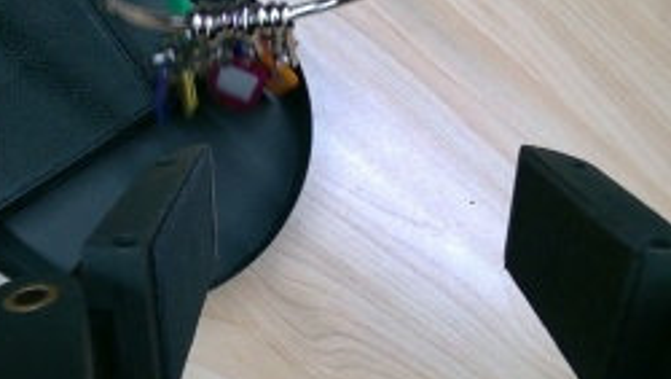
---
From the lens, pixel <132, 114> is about 24.5 cm away.
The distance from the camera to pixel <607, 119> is 33.0 cm.
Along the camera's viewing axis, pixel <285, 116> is 28.0 cm out.
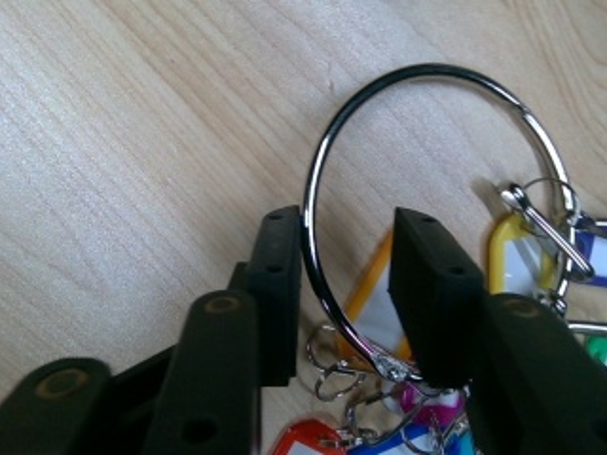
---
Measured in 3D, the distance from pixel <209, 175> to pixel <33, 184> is 4.2 cm.
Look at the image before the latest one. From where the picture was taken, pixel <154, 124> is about 26.5 cm away.
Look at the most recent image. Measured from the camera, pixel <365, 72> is 11.1 cm away.
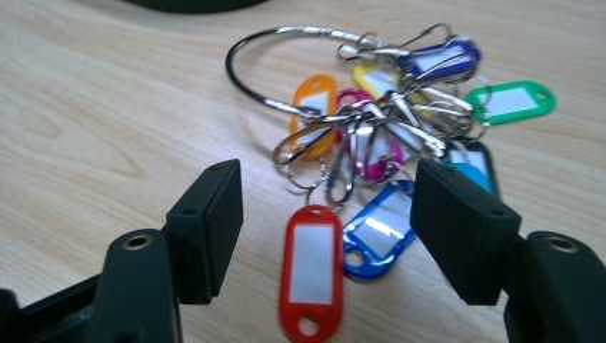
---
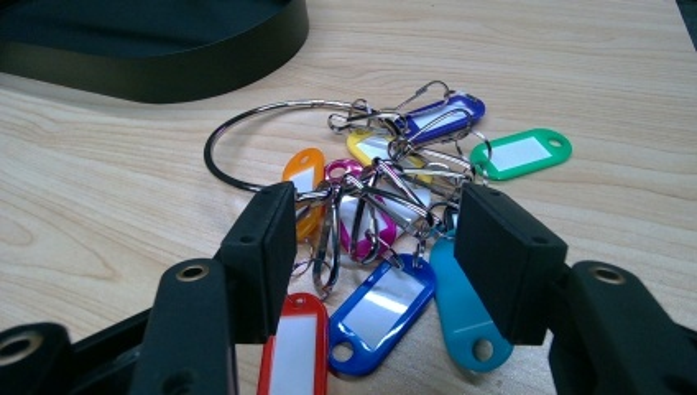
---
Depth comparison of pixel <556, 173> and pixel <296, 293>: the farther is pixel <556, 173>.
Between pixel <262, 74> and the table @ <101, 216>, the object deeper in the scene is pixel <262, 74>.
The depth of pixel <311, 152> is 16.2 cm.
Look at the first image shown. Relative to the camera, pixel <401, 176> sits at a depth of 29.5 cm.
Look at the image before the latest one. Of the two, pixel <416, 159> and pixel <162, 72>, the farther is pixel <162, 72>.
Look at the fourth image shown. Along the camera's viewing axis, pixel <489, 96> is 19.2 cm out.
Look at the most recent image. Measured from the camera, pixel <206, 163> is 16.4 cm away.
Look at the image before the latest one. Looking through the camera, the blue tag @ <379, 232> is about 11.8 cm away.
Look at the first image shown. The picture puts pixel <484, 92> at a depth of 31.2 cm.
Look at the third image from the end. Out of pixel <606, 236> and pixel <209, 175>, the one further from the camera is pixel <606, 236>.
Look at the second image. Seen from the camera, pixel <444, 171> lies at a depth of 12.1 cm.
